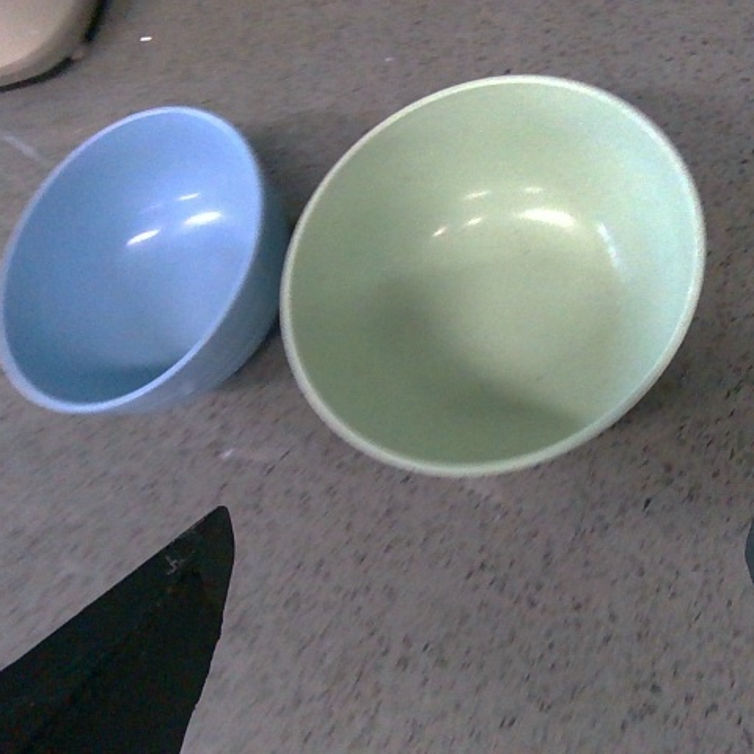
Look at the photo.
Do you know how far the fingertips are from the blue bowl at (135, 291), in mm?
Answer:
~253 mm
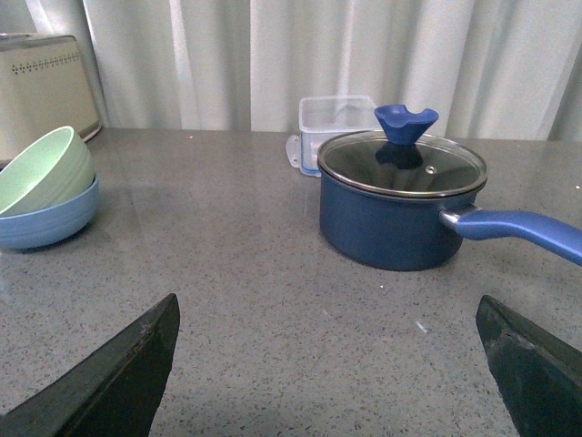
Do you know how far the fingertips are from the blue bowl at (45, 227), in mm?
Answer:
~363 mm
